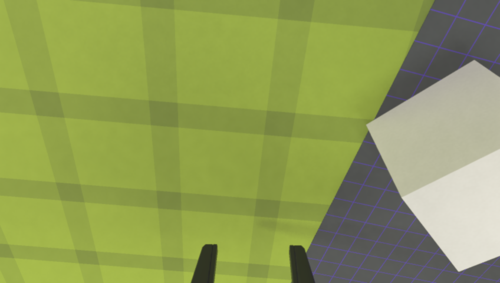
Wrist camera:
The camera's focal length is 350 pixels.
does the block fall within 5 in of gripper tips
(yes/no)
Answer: Yes.
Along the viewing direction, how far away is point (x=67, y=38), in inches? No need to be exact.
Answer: About 4 in.
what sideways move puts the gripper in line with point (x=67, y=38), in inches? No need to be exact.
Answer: Left: 2 in.
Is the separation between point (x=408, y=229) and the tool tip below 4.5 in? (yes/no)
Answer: Yes.
